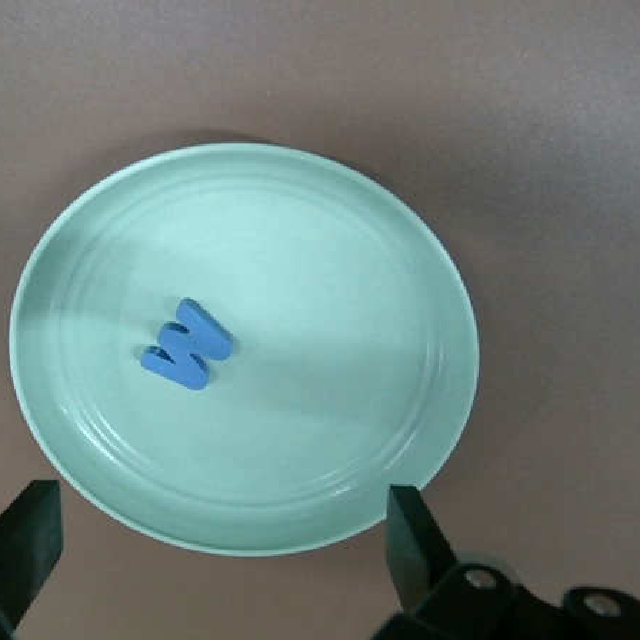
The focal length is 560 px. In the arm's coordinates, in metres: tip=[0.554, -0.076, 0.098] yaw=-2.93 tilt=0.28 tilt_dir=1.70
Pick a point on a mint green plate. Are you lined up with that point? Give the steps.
Mint green plate: pixel (399, 285)
Where the gripper would land: (242, 357)
Error right in the picture ≈ 0.069 m
Error up in the picture ≈ 0.036 m
Picture right, in the arm's axes = (cos(yaw), sin(yaw)) = (cos(-2.93), sin(-2.93)) = (-0.978, -0.210)
Picture up, in the arm's axes = (-sin(yaw), cos(yaw)) = (0.210, -0.978)
Move = error right × picture right + error up × picture up = 0.069 × (-0.978, -0.210) + 0.036 × (0.210, -0.978) = (-0.060, -0.050) m
Target = tip + move = (0.554, -0.076) + (-0.060, -0.050) = (0.494, -0.126) m
Distance to move = √((-0.060)² + (-0.050)²) = 0.078 m
Lined up (within 0.02 m)? 0.078 ≥ 0.02, so no
